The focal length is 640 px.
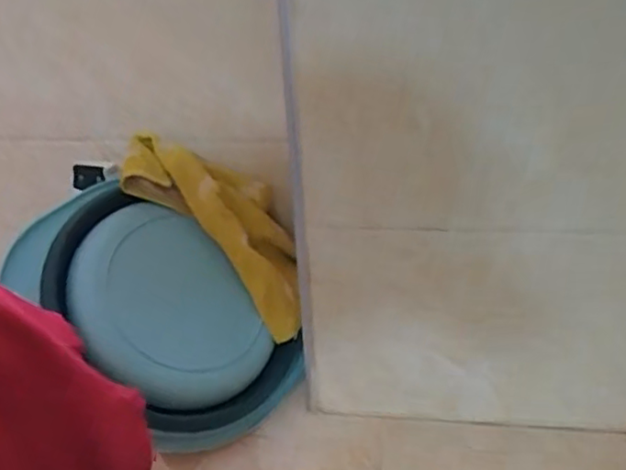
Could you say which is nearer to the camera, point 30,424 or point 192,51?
point 30,424

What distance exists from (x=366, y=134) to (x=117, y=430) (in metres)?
0.359

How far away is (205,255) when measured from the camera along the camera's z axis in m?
0.851

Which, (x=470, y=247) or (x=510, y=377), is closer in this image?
(x=470, y=247)

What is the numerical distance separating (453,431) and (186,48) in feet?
2.176

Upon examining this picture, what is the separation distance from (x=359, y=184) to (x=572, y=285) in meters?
0.265

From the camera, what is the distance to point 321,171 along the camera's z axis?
0.693m

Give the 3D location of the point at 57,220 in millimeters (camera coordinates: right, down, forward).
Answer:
(-353, -20, 884)

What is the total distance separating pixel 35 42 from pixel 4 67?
0.252 feet

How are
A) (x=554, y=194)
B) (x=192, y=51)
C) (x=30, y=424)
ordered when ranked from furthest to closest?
(x=192, y=51) → (x=554, y=194) → (x=30, y=424)

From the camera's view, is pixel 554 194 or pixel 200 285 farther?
pixel 200 285

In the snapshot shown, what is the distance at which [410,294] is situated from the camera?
2.481 ft

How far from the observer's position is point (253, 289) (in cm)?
85.6

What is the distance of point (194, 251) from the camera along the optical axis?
0.851 metres

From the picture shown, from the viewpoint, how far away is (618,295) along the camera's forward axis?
70.5 centimetres

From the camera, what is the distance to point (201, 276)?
83.8 centimetres

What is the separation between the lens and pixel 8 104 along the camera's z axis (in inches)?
37.51

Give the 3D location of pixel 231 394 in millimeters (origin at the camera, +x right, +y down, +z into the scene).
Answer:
(-103, 202, 814)

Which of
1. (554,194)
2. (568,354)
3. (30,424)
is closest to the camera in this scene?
(30,424)

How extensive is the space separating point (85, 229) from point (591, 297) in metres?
0.637

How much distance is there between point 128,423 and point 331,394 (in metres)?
0.435

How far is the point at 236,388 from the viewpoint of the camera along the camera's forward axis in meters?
0.817

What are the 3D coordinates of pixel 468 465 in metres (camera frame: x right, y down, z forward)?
(0.194, 0.288, 0.800)
